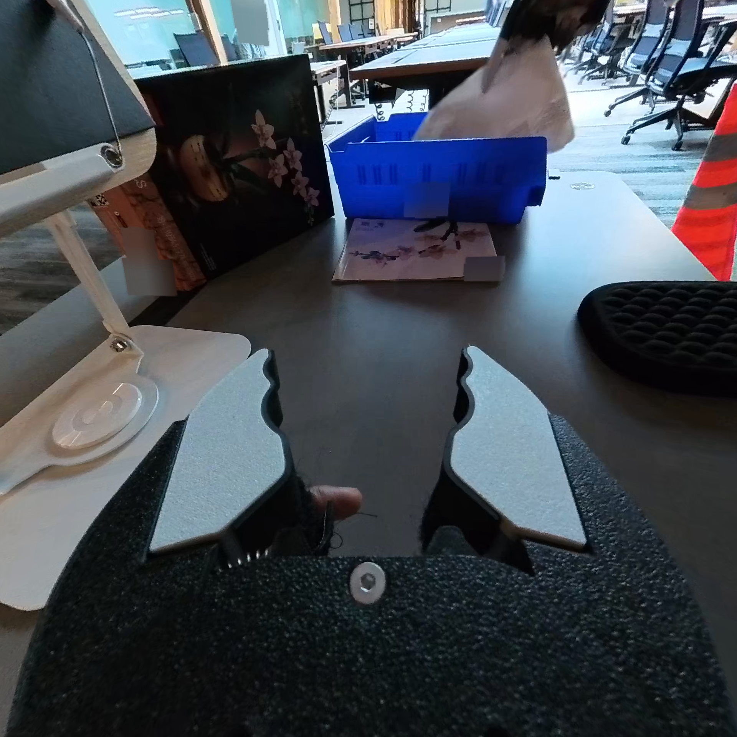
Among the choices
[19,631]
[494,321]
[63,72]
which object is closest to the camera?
[19,631]

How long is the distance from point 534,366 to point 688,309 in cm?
13.7

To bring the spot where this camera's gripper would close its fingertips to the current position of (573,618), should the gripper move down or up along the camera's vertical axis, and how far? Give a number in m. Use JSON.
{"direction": "down", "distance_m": 0.045}

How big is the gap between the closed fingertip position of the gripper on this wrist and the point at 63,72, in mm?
247

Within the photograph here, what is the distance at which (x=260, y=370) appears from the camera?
0.356 feet

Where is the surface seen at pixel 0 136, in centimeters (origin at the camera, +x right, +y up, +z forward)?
(-18.4, 11.6, 15.5)

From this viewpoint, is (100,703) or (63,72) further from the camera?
(63,72)

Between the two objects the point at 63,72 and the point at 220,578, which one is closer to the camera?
the point at 220,578

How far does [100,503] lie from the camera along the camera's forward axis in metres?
0.203

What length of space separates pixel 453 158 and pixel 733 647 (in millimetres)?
464

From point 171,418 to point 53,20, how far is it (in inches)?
9.96

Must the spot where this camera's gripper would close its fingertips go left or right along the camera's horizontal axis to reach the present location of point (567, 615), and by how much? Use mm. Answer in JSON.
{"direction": "right", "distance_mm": 29}

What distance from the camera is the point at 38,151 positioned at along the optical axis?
16.8 centimetres

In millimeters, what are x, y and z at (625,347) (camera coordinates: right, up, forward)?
(196, 16, 235)

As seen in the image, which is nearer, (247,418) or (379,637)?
(379,637)

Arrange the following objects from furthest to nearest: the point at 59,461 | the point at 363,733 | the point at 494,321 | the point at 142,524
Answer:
the point at 494,321 → the point at 59,461 → the point at 142,524 → the point at 363,733

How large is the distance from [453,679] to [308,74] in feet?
1.765

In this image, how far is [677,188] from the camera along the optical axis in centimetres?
200.7

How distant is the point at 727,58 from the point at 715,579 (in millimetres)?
4357

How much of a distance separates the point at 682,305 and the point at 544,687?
34.2cm

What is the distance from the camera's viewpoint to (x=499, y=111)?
16.62 inches

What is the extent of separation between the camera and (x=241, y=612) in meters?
0.047

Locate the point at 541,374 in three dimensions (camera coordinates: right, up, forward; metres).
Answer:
(0.138, -0.005, 0.248)

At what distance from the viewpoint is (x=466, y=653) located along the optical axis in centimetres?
4.2

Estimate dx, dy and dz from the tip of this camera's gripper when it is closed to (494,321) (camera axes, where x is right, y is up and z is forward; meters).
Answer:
(0.121, 0.037, 0.154)

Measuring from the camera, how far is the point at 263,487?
0.227 ft

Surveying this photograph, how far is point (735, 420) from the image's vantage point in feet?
0.676
